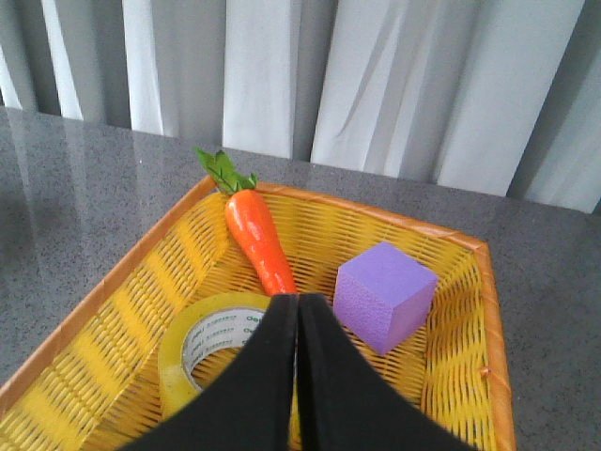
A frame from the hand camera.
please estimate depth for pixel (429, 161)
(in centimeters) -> Roughly 66 cm
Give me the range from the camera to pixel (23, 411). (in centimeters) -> Roughly 26 cm
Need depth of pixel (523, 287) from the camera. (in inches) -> Roughly 20 in
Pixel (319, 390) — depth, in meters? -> Roughly 0.07 m
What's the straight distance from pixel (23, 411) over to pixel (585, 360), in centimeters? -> Roughly 46 cm
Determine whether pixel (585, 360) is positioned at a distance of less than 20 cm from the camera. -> No
